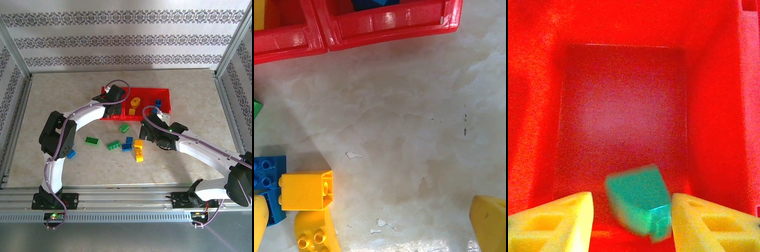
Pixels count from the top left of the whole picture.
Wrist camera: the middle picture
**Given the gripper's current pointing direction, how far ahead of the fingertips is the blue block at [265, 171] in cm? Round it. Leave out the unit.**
9

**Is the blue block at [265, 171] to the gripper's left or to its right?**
left

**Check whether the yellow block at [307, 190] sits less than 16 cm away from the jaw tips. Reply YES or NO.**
YES

